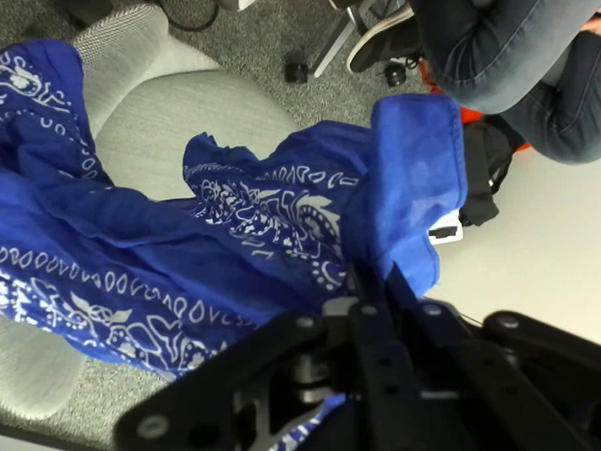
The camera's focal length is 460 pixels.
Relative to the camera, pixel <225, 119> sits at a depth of 76 centimeters.
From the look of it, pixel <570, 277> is 143 centimeters from the camera.
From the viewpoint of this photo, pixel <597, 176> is 151 centimeters away.
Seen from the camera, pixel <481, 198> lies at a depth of 164 centimeters.
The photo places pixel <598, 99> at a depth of 92 centimeters.
